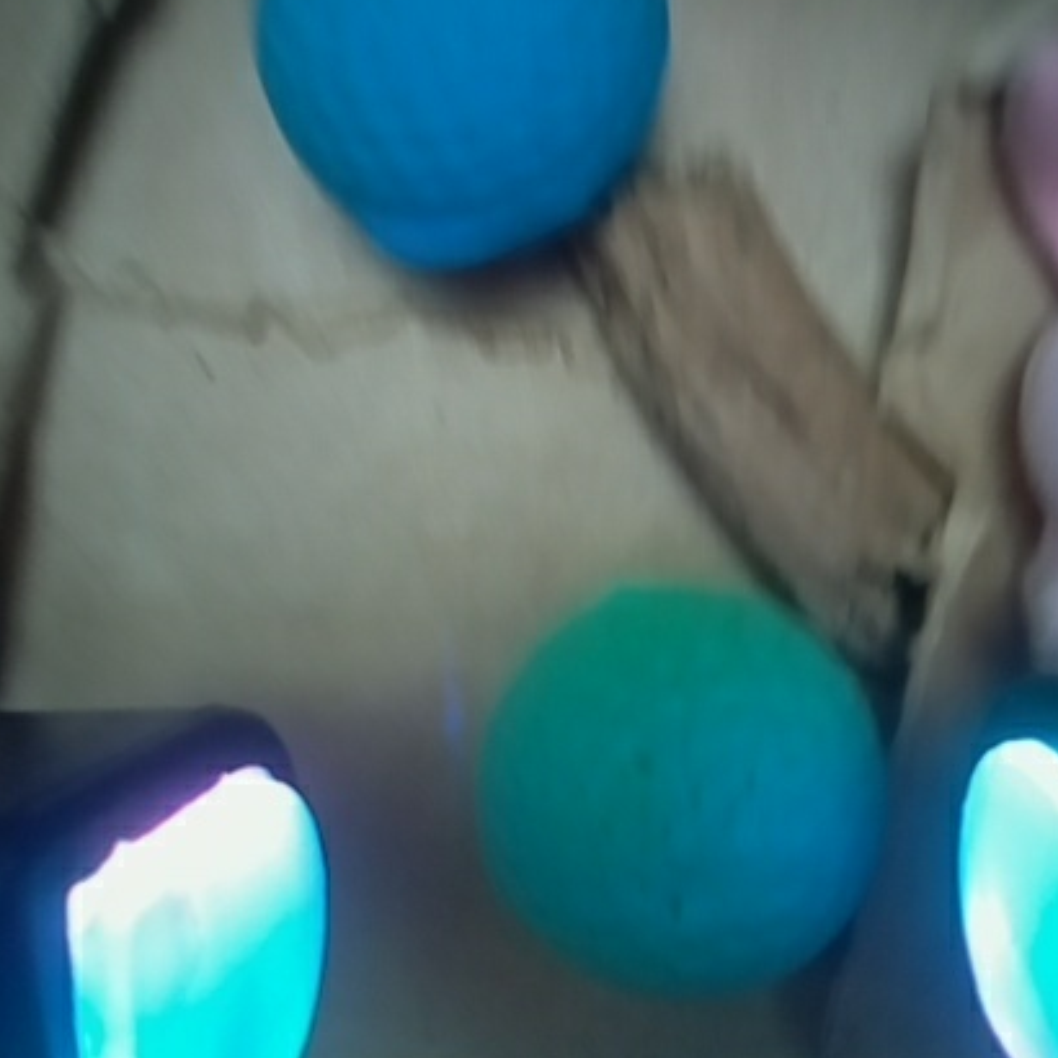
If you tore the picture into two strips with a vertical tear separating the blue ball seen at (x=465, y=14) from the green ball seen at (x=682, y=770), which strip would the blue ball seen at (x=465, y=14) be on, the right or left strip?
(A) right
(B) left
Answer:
B
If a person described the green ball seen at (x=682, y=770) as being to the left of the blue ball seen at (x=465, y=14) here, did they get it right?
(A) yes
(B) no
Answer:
B
